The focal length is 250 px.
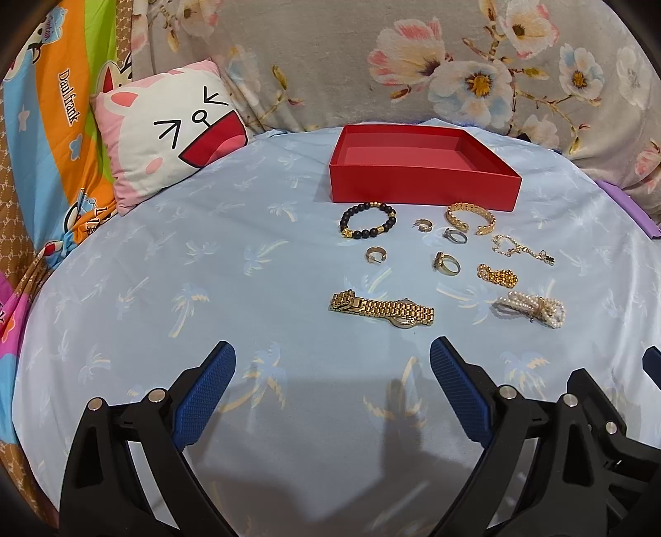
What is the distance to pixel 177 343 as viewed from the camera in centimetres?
16.2

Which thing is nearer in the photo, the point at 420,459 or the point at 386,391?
the point at 420,459

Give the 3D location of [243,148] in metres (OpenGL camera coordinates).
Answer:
(-0.197, 0.270, -0.501)

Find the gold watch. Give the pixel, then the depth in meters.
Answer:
(381,309), 0.171 meters

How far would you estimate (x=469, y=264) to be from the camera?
0.202 meters

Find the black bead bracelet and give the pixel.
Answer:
[367, 221]

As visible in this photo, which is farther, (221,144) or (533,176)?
(221,144)

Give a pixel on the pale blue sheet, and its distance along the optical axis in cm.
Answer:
(174, 264), 23.4 cm

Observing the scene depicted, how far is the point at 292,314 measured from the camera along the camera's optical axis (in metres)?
0.179

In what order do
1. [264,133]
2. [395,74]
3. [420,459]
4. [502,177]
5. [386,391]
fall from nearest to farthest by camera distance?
[420,459] → [386,391] → [502,177] → [395,74] → [264,133]

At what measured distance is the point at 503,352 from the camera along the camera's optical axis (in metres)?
0.135

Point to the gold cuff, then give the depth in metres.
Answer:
(470,218), 0.258 metres

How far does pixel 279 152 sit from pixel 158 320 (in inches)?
15.31

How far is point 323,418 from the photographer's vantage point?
122mm

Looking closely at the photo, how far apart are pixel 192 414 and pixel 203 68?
738 millimetres

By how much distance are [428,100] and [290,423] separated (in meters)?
0.657

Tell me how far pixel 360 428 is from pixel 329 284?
0.363ft

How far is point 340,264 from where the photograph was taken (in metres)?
0.215

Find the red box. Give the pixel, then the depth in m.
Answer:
[421, 188], 0.270 m

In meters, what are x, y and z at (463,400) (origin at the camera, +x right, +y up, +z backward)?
(0.050, -0.050, -0.076)

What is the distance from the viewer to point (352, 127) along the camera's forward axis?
0.438 metres

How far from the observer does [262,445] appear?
110mm
